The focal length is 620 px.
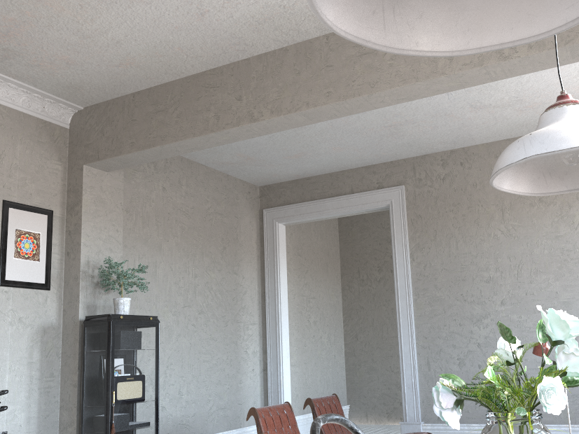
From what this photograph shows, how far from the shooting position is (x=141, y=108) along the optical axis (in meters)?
5.25

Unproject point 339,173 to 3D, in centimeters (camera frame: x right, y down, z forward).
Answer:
(63, -54, 767)

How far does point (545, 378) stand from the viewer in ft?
3.37

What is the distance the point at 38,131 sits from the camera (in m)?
5.38

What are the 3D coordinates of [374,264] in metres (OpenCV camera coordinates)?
(1.34, 0.75, 9.75)

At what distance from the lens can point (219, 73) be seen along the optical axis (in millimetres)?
4879

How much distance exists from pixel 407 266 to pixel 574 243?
180cm

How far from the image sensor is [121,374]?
16.2 ft

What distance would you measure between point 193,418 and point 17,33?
4053 mm

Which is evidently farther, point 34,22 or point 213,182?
point 213,182

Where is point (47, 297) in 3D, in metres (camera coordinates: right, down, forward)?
(-1.98, 0.66, 5.20)

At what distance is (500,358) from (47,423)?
184 inches

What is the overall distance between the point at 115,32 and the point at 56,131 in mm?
1522

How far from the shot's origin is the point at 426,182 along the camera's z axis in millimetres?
7070

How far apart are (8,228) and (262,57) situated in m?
2.38

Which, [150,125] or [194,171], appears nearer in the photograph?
[150,125]

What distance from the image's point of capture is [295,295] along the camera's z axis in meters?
8.67

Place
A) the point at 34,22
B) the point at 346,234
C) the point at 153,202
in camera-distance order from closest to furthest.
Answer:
1. the point at 34,22
2. the point at 153,202
3. the point at 346,234

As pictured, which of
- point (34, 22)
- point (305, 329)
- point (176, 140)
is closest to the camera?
point (34, 22)

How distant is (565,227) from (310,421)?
14.3 feet

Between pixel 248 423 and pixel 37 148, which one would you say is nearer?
pixel 37 148

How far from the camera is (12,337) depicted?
4.88m

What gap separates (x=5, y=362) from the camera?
15.8 feet
